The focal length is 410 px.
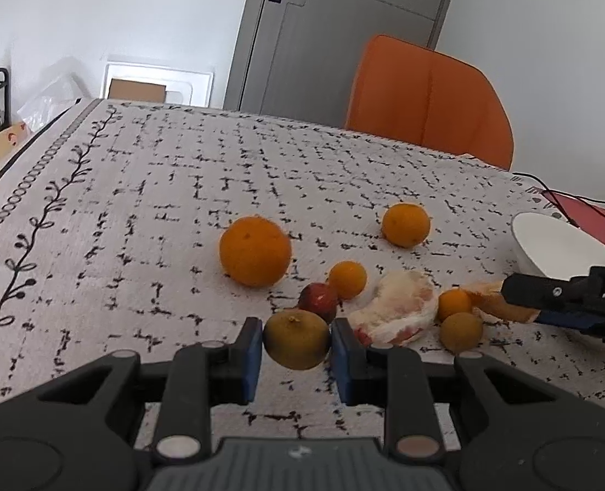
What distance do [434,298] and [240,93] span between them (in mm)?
1578

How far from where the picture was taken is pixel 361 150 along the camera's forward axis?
500 mm

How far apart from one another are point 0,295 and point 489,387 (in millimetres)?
222

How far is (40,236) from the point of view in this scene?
21.8 centimetres

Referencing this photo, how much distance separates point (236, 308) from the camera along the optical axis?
0.222 m

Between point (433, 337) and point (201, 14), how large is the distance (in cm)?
160.7

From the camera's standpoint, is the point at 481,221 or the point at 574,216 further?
the point at 574,216

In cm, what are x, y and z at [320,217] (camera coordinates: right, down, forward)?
(1.4, -2.2, 32.2)

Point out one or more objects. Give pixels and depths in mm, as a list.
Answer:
- yellow-green citrus fruit (296, 337): 129 mm
- patterned tablecloth (111, 204): 266 mm
- large orange (255, 251): 226 mm
- red fruit (318, 301): 216 mm
- orange chair (429, 107): 867 mm
- red sheet (595, 219): 619 mm

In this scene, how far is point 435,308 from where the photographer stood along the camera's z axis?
23.9 centimetres

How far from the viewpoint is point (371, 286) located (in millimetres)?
272

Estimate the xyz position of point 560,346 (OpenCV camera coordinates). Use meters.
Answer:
(0.197, 0.079, 0.261)

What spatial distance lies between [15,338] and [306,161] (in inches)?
12.88

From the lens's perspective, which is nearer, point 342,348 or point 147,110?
point 342,348

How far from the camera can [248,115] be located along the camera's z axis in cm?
51.3

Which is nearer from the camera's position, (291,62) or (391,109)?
(391,109)

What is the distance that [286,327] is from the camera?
13.1 centimetres

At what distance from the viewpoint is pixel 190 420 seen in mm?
68
